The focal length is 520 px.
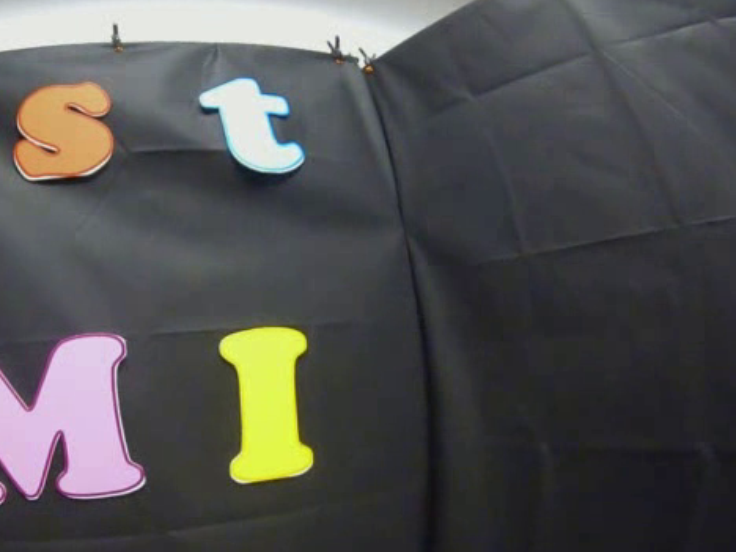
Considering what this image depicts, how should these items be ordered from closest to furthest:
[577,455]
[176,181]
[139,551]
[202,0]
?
[139,551] → [577,455] → [176,181] → [202,0]

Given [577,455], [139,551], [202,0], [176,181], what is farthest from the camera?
[202,0]

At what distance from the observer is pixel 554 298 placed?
991 mm

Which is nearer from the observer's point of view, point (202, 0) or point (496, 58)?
point (496, 58)

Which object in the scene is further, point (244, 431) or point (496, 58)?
point (496, 58)

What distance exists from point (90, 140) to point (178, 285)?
429 millimetres

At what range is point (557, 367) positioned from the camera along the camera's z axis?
0.949 metres

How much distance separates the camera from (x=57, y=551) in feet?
2.070

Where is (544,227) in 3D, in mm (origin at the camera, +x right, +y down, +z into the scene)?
(388, -128, 1038)

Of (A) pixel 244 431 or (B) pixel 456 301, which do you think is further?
(B) pixel 456 301

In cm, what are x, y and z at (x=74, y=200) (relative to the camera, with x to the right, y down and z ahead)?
(-55.6, -19.0, 87.8)

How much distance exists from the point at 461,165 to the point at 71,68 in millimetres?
974

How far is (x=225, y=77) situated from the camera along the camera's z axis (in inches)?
48.12

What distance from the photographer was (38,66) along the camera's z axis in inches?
38.46

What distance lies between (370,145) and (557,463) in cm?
96.2

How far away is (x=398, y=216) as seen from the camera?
1.283 m

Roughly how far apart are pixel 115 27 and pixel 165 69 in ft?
0.944

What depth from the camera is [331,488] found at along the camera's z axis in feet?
3.047

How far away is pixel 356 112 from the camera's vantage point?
4.559 ft

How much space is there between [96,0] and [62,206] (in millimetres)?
995

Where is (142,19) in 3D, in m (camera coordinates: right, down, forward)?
(-0.582, -0.957, 1.323)

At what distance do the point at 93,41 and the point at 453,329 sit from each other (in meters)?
1.276

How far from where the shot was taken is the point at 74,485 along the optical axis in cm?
68.7
